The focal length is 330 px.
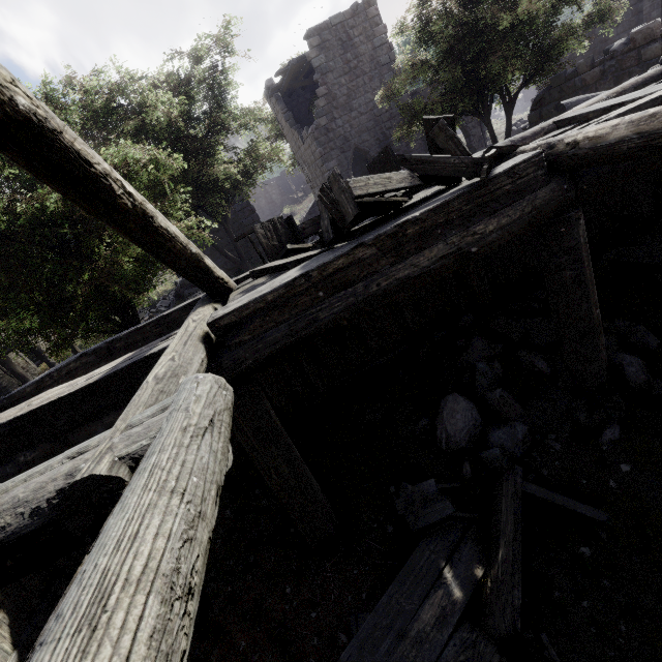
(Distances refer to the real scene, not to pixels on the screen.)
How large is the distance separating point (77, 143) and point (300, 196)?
176 feet

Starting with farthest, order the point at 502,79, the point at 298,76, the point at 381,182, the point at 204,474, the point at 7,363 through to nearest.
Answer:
the point at 298,76 → the point at 7,363 → the point at 502,79 → the point at 381,182 → the point at 204,474

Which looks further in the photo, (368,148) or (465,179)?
(368,148)

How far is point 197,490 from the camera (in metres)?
1.36

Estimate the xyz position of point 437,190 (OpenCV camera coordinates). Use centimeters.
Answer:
(169, -224, 529)

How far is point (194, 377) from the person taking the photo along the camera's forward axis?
7.29 ft

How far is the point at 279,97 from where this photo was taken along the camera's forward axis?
20.5 meters

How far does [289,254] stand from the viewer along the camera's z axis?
5.09 m

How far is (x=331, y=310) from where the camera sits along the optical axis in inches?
149

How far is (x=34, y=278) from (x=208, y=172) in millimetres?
5458

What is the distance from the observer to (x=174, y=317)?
233 inches

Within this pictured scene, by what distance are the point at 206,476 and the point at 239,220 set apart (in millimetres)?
18604

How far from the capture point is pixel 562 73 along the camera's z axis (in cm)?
1153

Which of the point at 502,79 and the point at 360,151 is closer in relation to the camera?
the point at 502,79

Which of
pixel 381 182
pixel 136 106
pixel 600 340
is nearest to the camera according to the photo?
pixel 381 182

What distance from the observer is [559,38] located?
36.9ft

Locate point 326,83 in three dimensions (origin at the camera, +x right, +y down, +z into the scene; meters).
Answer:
(-0.25, -13.09, 17.48)

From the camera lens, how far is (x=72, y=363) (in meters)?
5.82

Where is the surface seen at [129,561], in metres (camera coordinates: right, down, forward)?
(-0.60, 0.68, 0.98)

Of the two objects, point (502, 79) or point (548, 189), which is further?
point (502, 79)

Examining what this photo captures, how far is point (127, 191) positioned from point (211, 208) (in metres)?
10.5

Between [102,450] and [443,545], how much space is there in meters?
4.38

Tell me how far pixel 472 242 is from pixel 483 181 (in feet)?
2.14
